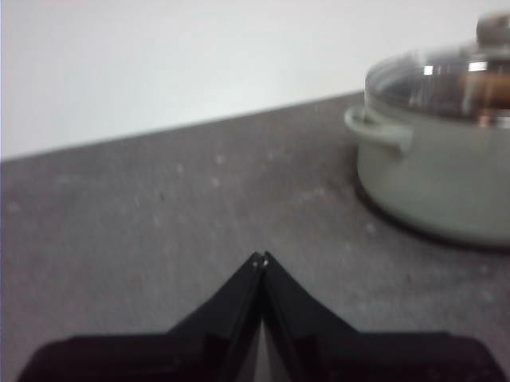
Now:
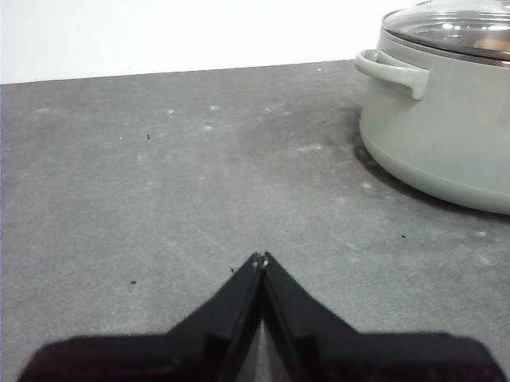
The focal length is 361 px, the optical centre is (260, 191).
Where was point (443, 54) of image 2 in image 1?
[424, 115]
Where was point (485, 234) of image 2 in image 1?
[487, 270]
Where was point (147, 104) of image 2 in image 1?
[157, 163]
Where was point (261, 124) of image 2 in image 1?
[266, 173]
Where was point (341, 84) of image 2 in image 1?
[338, 123]
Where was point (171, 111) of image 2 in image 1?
[181, 167]
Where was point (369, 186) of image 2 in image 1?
[372, 229]
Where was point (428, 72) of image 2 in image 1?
[412, 130]
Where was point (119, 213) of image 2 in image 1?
[142, 279]
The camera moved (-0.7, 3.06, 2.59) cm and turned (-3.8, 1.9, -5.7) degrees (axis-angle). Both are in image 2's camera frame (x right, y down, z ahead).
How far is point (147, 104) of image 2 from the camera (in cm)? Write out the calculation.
Match in image 1: (157, 163)
Lens distortion: small
Without the rotation = (157, 163) rotated by (3.8, -1.9, 5.7) degrees = (148, 127)
Parallax in y = 127 - 104 = 23 px
Pixels from centre = 127 - 191 = -64 px
Depth = (focal length * move down - pixels from centre * move ahead) / parallax = (361 * 3.06 - (-64) * 2.59) / 23 = (1104.66 - (-165.76)) / 23 = 1270.42 / 23 = 55.2 cm
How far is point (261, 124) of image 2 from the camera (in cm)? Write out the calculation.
Match in image 1: (266, 173)
Lens distortion: small
Without the rotation = (266, 173) rotated by (3.8, -1.9, 5.7) degrees = (257, 149)
Parallax in y = 149 - 124 = 25 px
Pixels from centre = 149 - 191 = -42 px
Depth = (focal length * move down - pixels from centre * move ahead) / parallax = (361 * 3.06 - (-42) * 2.59) / 25 = (1104.66 - (-108.78)) / 25 = 1213.44 / 25 = 48.5 cm
